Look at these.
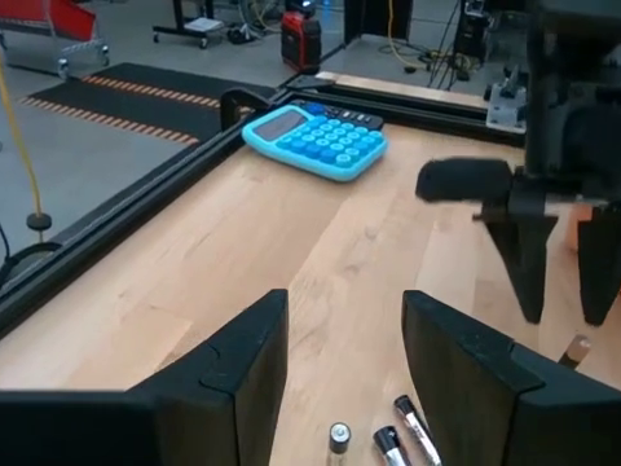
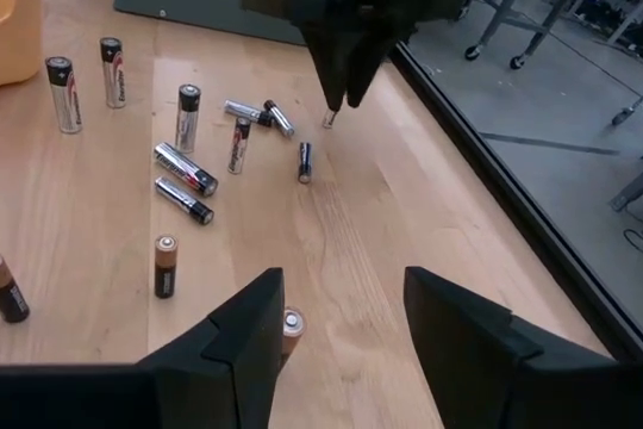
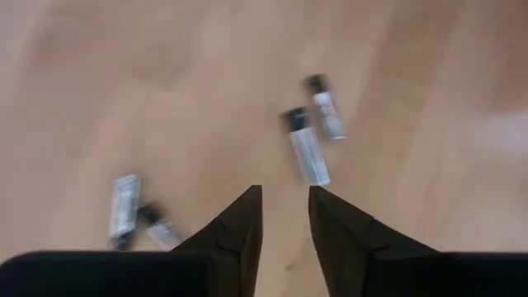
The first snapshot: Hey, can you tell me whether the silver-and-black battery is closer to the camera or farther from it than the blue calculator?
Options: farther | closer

closer

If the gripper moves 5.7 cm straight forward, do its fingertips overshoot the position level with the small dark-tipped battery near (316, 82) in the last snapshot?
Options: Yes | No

No

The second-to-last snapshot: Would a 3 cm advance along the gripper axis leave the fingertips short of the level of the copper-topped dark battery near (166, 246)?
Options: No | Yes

Yes

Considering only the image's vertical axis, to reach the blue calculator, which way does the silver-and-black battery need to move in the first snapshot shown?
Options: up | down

up

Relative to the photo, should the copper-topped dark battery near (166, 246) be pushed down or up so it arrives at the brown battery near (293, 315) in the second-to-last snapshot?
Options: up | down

down

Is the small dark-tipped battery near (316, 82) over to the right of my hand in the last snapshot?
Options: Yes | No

Yes

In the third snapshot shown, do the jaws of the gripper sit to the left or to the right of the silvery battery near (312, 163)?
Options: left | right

left

